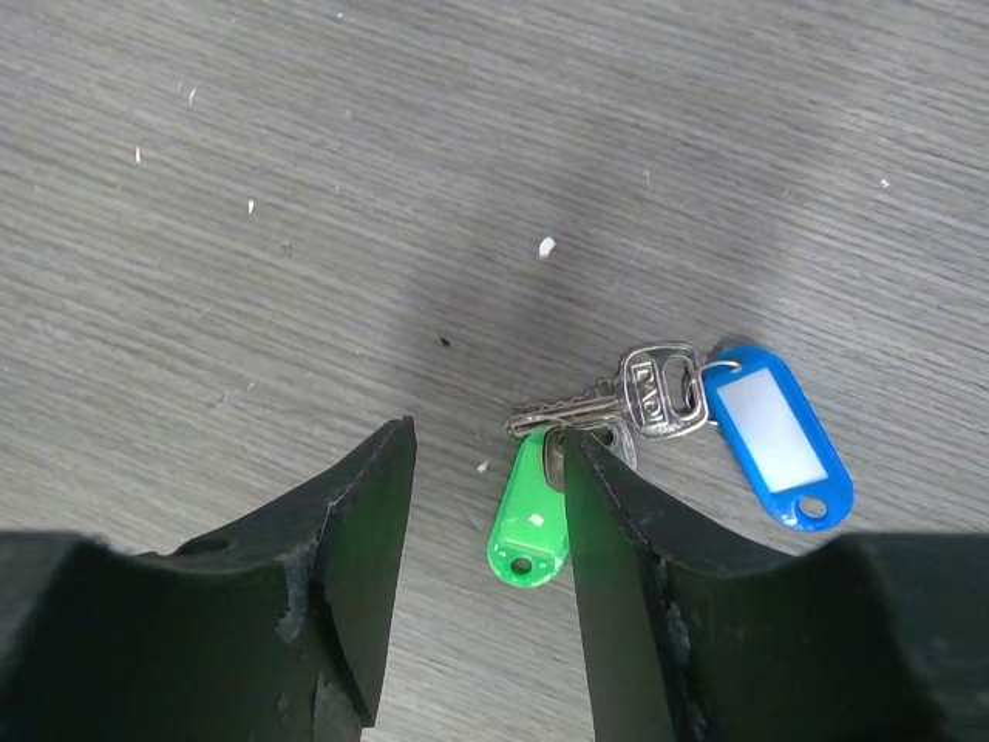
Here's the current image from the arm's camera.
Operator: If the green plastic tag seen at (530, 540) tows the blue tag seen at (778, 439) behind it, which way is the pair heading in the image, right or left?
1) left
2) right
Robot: 1
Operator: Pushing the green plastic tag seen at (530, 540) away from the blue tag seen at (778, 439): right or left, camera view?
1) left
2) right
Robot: 1
